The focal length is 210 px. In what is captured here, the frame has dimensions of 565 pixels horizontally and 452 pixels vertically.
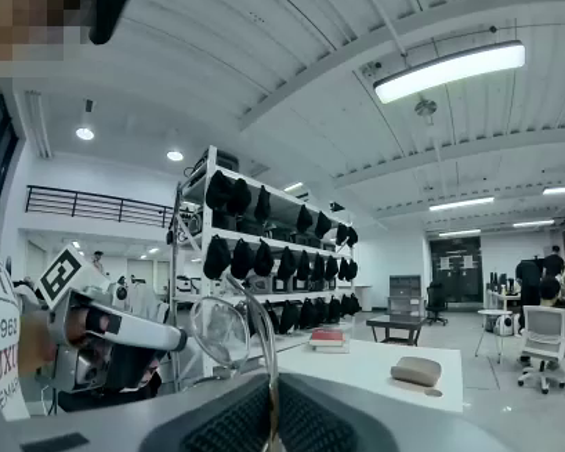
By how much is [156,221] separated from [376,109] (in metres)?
6.509

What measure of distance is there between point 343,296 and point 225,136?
2356 mm

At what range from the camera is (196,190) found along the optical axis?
1552 millimetres

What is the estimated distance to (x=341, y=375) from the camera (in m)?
0.635

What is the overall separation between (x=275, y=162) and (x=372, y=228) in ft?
12.670

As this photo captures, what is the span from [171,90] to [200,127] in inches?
23.72

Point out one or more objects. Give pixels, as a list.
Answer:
- round lens [220,329]

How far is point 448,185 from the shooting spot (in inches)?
136.65

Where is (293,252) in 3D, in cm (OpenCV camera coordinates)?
(9.5, 22.4, 177.8)

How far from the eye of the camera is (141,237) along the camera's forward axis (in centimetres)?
576.0

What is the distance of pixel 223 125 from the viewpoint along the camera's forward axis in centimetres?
220.6

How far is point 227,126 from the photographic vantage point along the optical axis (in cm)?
221.7

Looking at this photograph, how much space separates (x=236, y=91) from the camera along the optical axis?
6.179 feet

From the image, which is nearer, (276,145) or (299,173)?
(276,145)

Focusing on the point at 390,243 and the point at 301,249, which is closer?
the point at 301,249

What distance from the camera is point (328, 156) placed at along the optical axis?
3.012m

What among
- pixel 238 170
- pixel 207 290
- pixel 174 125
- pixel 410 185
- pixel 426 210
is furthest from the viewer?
pixel 426 210

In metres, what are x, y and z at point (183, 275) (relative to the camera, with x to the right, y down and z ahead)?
(-2.985, 1.411, 5.736)
